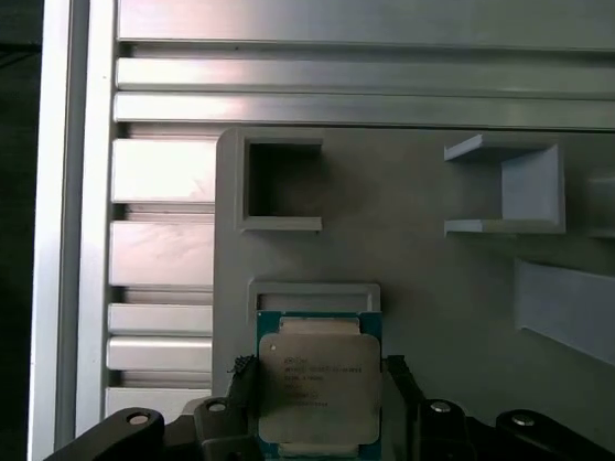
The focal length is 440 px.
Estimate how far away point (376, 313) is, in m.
0.167
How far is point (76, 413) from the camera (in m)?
0.207
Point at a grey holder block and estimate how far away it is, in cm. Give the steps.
Position in the image: (530, 173)
Opposite edges: (504, 138), (504, 233)
Span in pixels = 233 - 138 = 95 px
Physical span ≈ 3.7 cm
Depth = focal length * physical span / span in pixels = 440 * 3.7 / 95 = 17.1 cm
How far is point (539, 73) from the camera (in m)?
0.215
